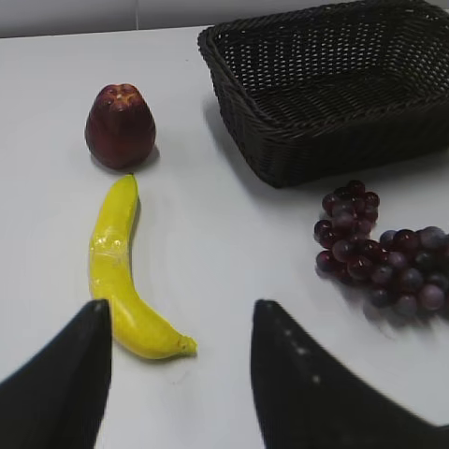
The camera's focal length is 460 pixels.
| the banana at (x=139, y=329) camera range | 0.337 m |
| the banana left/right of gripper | Left |
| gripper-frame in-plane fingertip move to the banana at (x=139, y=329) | Left: 0.028 m, then down: 0.127 m |
